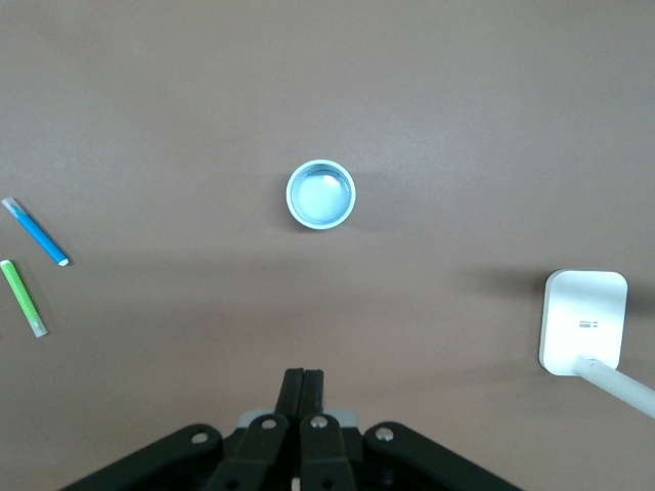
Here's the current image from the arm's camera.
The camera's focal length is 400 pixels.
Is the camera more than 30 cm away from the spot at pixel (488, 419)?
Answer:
yes
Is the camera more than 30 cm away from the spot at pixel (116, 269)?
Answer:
yes
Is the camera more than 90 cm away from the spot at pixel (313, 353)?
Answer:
no
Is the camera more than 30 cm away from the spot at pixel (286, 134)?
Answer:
yes
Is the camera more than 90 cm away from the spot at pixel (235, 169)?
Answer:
no
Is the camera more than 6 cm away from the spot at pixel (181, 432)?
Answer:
yes
